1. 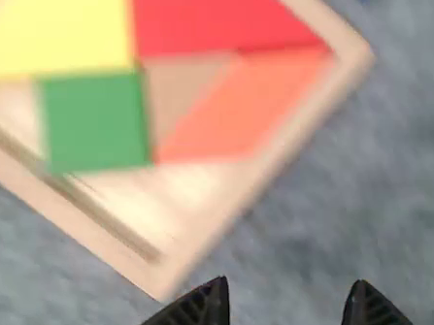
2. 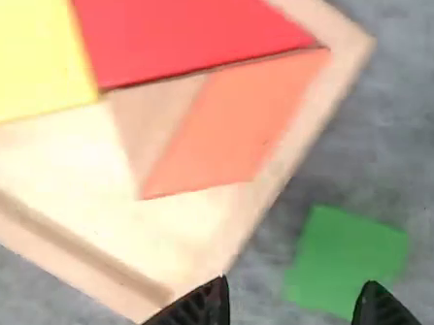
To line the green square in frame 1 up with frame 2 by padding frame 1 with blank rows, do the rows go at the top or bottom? top
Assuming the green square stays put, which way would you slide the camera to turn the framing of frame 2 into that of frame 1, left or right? right
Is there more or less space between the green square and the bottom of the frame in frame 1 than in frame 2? more
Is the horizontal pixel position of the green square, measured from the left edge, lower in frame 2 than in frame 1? no
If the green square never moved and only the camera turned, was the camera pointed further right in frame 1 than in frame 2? yes
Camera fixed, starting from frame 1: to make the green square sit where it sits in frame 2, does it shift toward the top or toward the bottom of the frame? toward the bottom
